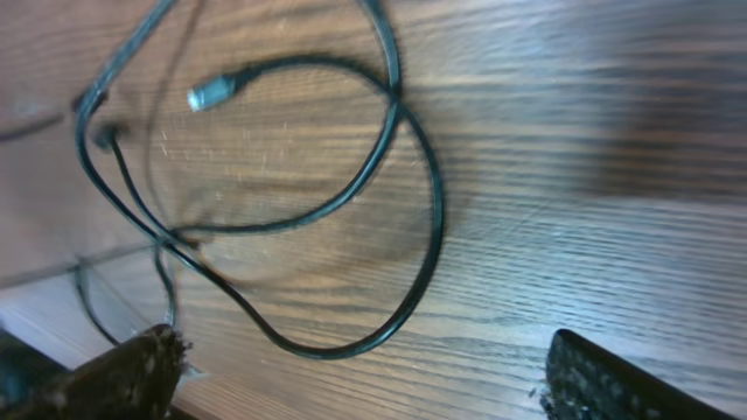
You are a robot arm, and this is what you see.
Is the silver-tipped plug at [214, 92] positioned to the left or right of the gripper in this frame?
left
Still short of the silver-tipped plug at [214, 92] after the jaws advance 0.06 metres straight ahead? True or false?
true
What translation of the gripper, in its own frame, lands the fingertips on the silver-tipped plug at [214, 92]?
left 0.072 metres, up 0.047 metres, forward 0.107 metres
